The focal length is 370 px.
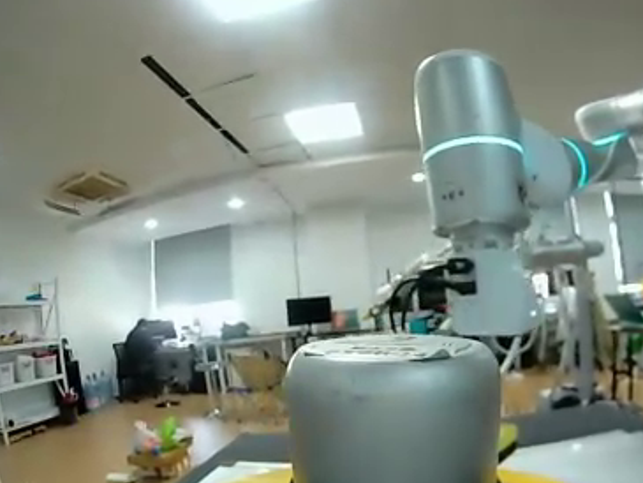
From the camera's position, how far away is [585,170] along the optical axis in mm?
499

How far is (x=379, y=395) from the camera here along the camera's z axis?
0.210 feet

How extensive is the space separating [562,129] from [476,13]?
79.09 inches

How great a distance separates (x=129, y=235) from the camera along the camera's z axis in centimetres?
521.1

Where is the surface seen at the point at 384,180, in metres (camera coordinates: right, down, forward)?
(0.747, -0.752, 4.489)

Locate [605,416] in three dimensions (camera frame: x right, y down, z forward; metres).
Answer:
(0.424, 0.254, 0.397)

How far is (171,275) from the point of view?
516.6cm

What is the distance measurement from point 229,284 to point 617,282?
520.5 centimetres

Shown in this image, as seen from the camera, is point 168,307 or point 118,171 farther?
point 168,307

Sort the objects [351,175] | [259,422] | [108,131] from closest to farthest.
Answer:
1. [108,131]
2. [259,422]
3. [351,175]

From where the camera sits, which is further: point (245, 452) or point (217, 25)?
point (217, 25)

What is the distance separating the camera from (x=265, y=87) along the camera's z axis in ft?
8.693

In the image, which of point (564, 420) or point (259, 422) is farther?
point (259, 422)

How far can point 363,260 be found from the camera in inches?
193.63

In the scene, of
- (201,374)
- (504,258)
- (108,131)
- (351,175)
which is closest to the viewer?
(504,258)

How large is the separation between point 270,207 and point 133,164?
6.846 ft

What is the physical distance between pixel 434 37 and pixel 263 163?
2.350 m

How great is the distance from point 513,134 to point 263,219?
196.83 inches

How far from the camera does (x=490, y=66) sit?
1.057 ft

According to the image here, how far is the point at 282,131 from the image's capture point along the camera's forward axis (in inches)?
133.10

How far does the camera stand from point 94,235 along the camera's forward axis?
4702 millimetres

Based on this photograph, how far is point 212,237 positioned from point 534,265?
174.65 inches

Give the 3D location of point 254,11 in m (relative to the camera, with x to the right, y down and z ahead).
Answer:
(-0.443, -1.302, 1.798)
